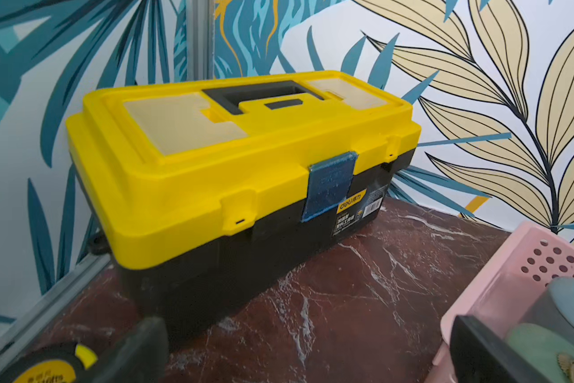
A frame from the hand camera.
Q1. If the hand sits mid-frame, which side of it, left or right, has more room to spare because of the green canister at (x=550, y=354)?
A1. left

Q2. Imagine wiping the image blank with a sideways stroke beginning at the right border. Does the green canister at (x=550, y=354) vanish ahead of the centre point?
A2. yes

